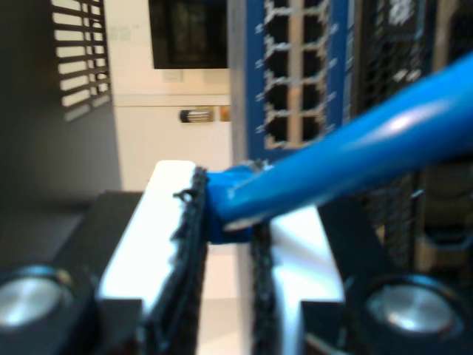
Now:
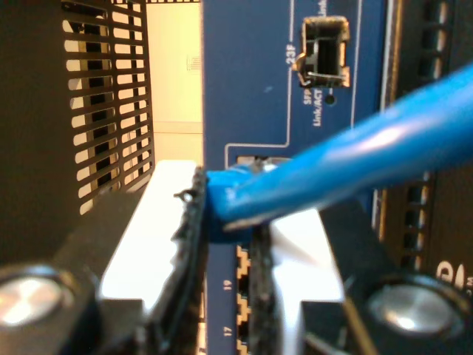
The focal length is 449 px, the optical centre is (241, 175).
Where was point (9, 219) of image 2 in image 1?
[17, 88]
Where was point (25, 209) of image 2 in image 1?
[26, 85]
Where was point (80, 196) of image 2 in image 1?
[62, 90]
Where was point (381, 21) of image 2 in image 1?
out of view
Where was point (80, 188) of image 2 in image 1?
[63, 83]
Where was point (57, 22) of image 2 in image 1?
out of view
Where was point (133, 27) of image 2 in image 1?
out of view
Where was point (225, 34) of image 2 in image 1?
out of view
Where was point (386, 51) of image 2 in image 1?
out of view
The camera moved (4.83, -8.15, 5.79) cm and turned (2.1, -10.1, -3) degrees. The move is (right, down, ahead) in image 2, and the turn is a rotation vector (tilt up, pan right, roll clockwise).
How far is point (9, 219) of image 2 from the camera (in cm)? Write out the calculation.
Match in image 1: (17, 88)
Lens distortion: small
With the camera's turn undone = (17, 88) rotated by (-2.1, 10.1, 3) degrees = (114, 101)
Parallax in y = 101 - 219 = -118 px
Pixels from centre = 101 - 175 = -74 px
Depth = (focal length * move down - pixels from centre * move ahead) / parallax = (449 * (-8.15) - (-74) * 5.79) / (-118) = (-3659.35 - (-428.46)) / (-118) = -3230.89 / (-118) = 27.4 cm
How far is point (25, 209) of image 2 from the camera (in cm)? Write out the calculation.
Match in image 1: (26, 85)
Lens distortion: small
With the camera's turn undone = (26, 85) rotated by (-2.1, 10.1, 3) degrees = (122, 99)
Parallax in y = 99 - 209 = -110 px
Pixels from centre = 99 - 175 = -76 px
Depth = (focal length * move down - pixels from centre * move ahead) / parallax = (449 * (-8.15) - (-76) * 5.79) / (-110) = (-3659.35 - (-440.04)) / (-110) = -3219.31 / (-110) = 29.3 cm
